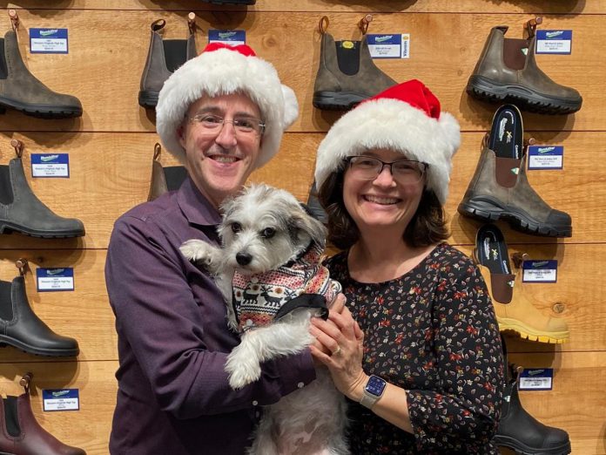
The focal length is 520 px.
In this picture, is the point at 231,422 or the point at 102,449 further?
the point at 102,449

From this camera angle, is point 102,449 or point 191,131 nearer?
point 191,131

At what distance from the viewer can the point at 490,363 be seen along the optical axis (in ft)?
4.04

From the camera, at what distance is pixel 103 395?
7.99 ft

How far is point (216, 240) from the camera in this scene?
1.43 metres

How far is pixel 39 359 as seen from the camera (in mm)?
2400

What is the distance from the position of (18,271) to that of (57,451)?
81 centimetres

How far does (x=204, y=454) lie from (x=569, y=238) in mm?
2026

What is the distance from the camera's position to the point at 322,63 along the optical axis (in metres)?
2.27

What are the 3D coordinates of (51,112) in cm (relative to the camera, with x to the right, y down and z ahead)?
(-106, -49, 219)

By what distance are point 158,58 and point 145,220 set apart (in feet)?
3.96

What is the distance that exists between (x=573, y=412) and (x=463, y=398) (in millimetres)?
1744

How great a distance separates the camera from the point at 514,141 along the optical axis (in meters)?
2.36

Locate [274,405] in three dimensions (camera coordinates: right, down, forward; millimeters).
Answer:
(-79, 499, 1453)

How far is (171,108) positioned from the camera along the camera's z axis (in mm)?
1470

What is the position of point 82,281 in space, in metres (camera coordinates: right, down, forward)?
(-1.02, 0.25, 2.38)

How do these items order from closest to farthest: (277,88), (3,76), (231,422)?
(231,422)
(277,88)
(3,76)

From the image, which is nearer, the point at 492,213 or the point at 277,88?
the point at 277,88

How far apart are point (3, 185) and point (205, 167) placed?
4.45ft

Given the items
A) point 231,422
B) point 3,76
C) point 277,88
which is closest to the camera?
point 231,422

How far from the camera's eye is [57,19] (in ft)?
7.47

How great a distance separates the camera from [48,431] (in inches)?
96.0

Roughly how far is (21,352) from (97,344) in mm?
348
